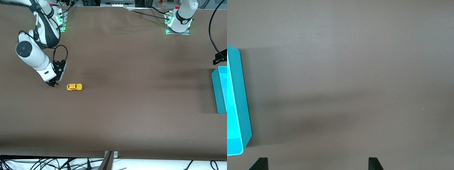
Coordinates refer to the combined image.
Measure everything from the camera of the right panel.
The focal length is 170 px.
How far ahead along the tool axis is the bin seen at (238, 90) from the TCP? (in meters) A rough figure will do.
About 0.34 m.
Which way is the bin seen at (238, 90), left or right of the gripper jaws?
Easy: left.
